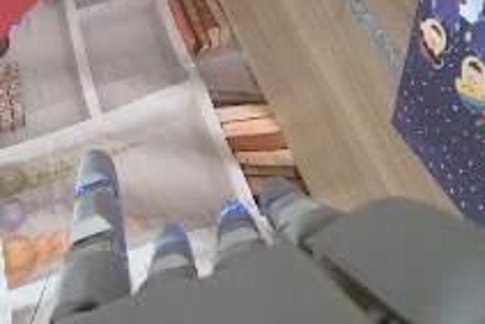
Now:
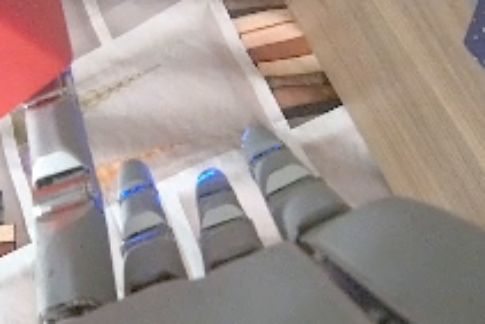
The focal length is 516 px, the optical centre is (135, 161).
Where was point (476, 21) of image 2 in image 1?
[399, 101]
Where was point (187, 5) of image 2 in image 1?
[175, 91]
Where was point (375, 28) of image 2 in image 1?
[338, 124]
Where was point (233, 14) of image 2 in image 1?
[216, 104]
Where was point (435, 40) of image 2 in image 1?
[381, 128]
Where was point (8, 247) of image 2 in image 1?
out of view
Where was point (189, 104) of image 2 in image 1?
[166, 181]
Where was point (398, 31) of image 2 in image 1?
[356, 125]
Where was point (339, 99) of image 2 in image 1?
[308, 194]
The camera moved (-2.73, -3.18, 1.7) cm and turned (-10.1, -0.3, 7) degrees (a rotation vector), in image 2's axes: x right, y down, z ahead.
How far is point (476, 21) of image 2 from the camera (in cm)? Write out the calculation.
Same point in image 1: (399, 101)
Lens distortion: small, but non-square pixels can throw off triangulation
Depth ≈ 24.0 cm
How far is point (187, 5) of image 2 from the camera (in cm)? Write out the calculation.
Same point in image 1: (175, 91)
Lens distortion: small, but non-square pixels can throw off triangulation
Depth ≈ 67.4 cm
